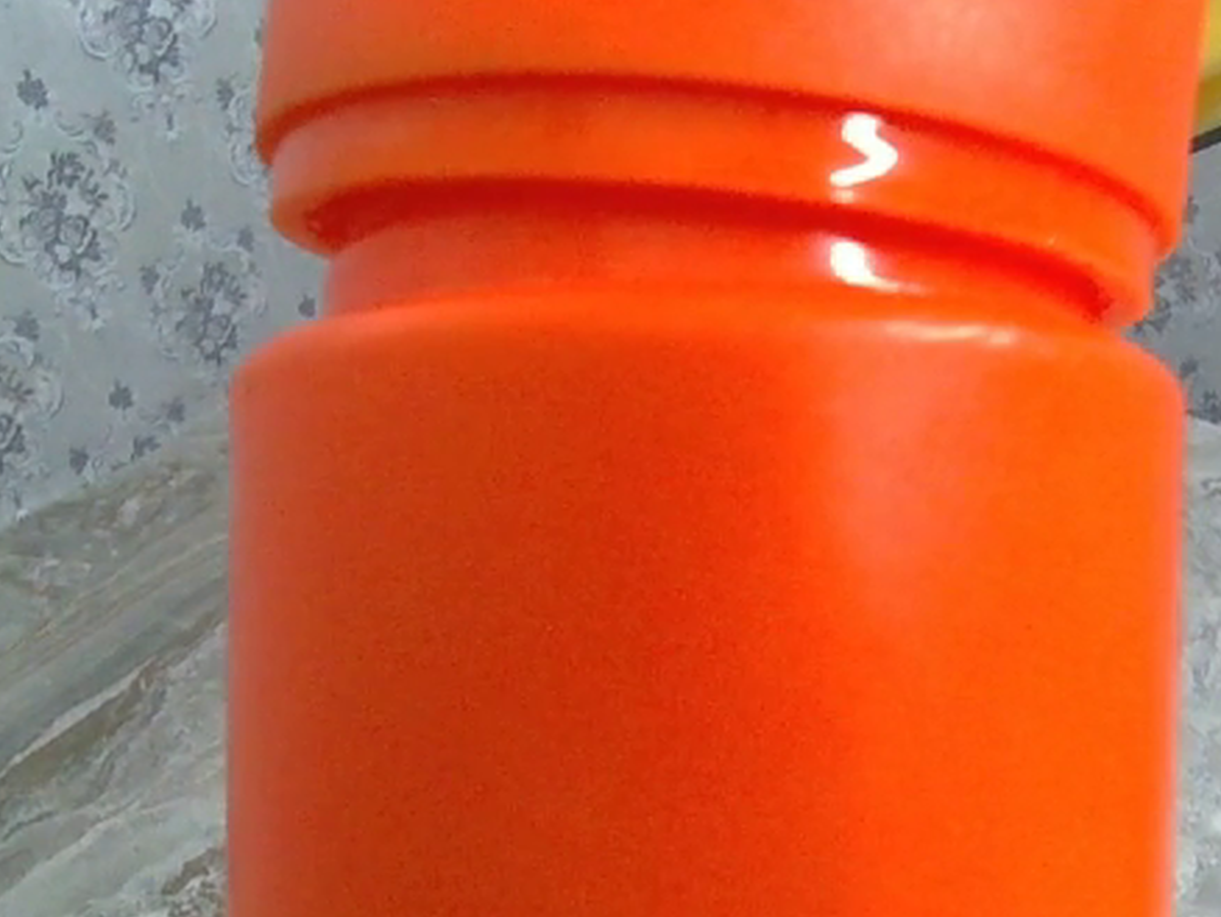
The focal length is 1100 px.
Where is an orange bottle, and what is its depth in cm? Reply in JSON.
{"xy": [703, 517], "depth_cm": 4.5}
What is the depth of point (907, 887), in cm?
4.7
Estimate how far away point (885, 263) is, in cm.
5.0
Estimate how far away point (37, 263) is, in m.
0.433
